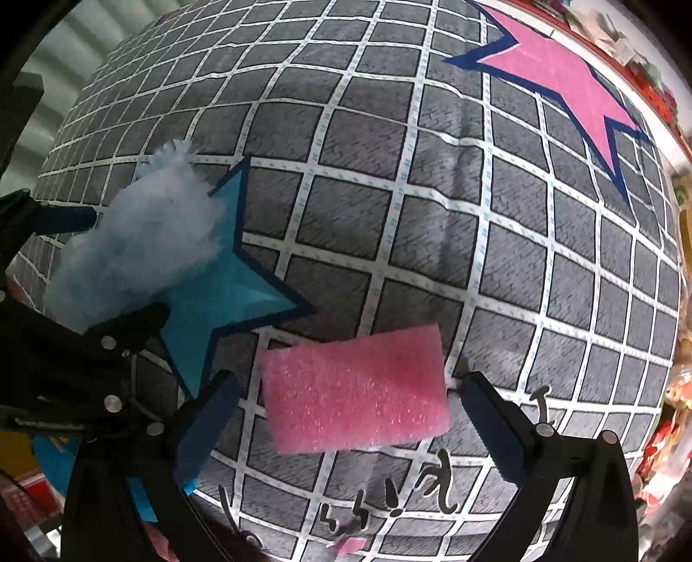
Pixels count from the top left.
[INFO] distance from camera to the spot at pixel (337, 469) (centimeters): 9.5
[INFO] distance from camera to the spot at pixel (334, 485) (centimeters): 9.5
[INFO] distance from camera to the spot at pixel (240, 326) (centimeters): 10.3
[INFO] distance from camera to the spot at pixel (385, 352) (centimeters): 8.6
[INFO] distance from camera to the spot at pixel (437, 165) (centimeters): 9.8
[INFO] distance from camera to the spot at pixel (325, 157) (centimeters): 10.2
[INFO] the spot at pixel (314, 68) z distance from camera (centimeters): 10.6
